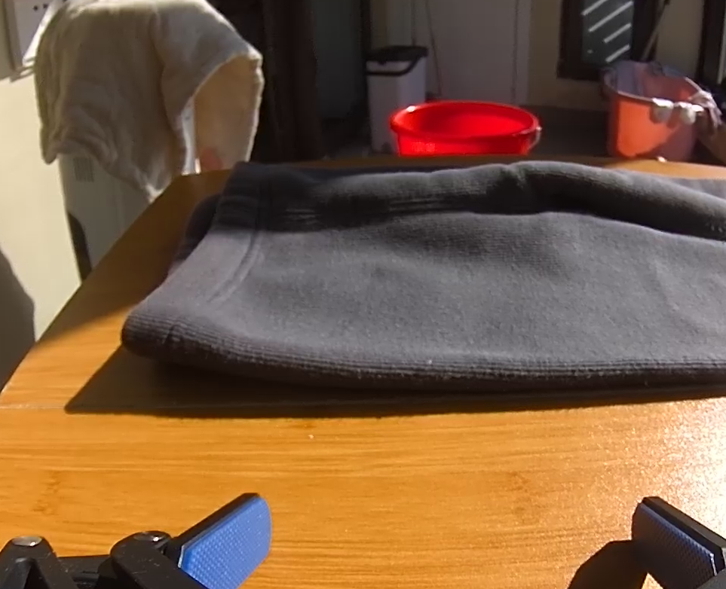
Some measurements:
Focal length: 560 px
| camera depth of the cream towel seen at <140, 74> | 41cm. |
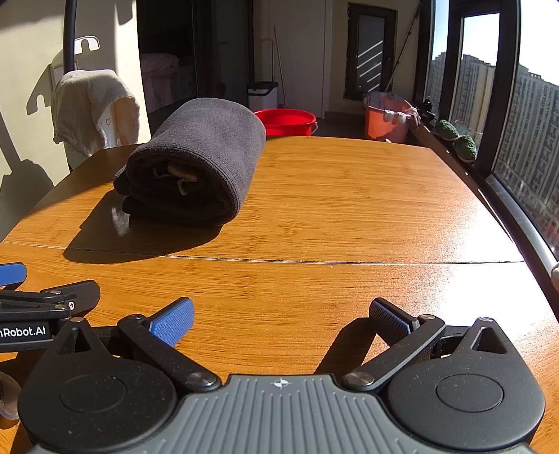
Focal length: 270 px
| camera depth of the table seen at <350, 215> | 24cm. |
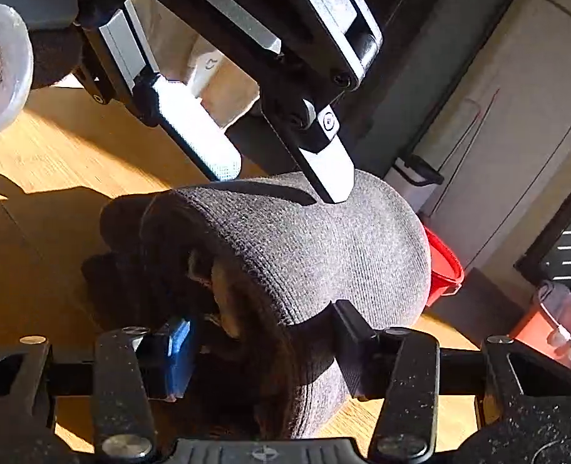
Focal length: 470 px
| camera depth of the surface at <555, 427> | 6cm. |
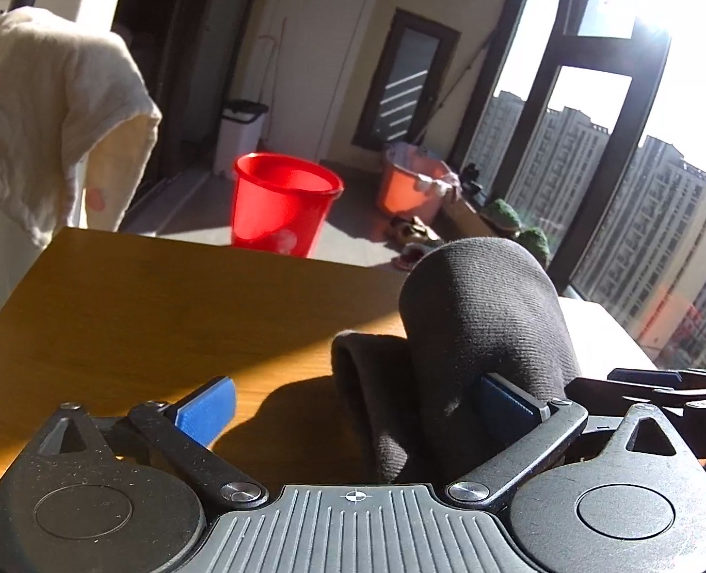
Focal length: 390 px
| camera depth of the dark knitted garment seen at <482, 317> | 15cm. |
